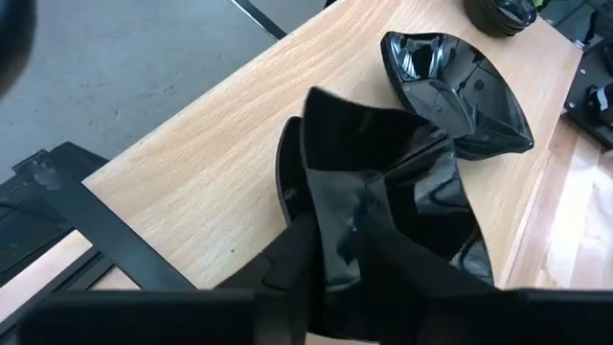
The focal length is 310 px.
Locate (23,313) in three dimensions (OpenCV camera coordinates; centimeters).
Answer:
(-19.1, 9.3, 20.7)

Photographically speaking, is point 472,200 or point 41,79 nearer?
point 472,200

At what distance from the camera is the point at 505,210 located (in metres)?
0.197

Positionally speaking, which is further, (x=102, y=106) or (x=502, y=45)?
(x=102, y=106)

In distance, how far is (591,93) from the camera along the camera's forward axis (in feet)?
1.673

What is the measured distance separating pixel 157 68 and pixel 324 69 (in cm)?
126.1

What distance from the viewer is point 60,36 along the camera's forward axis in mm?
1161

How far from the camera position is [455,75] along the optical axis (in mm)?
198

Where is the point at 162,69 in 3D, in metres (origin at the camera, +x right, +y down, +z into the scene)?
(-0.587, -0.427, 1.239)

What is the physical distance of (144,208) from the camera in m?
0.134

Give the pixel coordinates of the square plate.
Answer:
[384, 144]

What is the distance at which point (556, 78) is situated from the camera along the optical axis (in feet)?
0.894

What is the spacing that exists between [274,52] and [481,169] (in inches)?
6.02

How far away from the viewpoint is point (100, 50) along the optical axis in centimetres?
118.8

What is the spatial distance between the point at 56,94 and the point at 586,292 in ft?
4.653

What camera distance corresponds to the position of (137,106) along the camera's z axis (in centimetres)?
115.3

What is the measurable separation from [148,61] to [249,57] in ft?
1.350

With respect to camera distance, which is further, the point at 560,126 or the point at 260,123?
the point at 560,126
